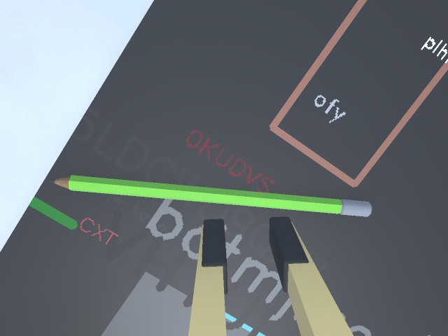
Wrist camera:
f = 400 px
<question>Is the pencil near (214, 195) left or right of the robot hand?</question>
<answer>Left</answer>
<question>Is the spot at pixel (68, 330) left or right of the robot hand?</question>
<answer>Left</answer>
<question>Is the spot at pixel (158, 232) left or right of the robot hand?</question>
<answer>Left</answer>
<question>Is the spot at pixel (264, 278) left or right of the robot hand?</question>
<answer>Right</answer>
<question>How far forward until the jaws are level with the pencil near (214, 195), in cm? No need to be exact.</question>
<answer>3cm</answer>
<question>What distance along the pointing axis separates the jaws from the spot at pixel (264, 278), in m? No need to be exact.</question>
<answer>0.04m</answer>
